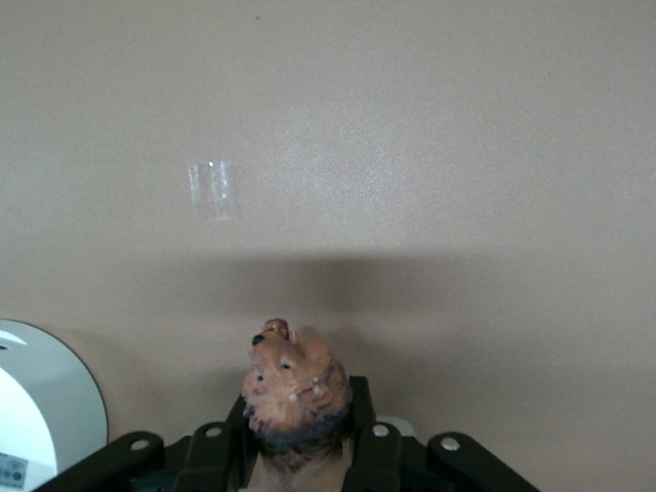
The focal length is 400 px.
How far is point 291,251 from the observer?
0.199 m

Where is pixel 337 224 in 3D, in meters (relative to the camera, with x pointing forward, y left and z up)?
(0.197, -0.003, 0.013)

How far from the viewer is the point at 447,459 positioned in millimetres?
102

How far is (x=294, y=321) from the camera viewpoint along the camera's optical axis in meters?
0.202

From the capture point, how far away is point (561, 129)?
0.625 ft

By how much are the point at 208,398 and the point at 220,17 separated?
190mm

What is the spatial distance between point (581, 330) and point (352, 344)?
0.379ft

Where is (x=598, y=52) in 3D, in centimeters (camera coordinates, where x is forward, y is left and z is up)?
(18.7, -12.7, 9.4)

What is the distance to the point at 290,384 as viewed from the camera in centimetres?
10.9

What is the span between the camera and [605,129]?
0.190m

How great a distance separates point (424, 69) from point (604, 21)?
86 millimetres

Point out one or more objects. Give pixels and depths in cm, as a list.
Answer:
- lion statue (293, 396): 10.8 cm

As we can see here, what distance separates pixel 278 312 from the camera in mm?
201

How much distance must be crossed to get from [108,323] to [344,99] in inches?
6.50

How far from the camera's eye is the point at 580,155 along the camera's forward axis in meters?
0.191
